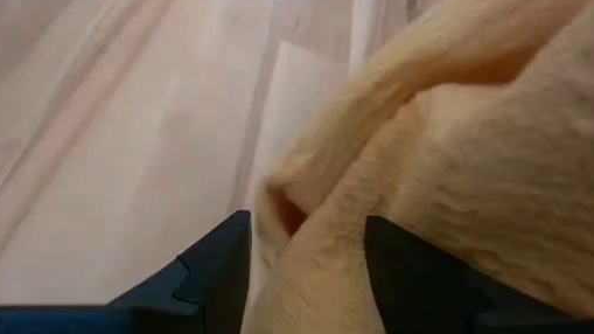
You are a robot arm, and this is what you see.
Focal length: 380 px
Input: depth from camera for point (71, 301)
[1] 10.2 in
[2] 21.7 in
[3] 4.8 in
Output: 3
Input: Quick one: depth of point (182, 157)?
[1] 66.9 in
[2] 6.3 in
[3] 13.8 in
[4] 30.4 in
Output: 2
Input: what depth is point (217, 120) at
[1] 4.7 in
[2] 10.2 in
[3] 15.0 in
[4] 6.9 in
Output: 4
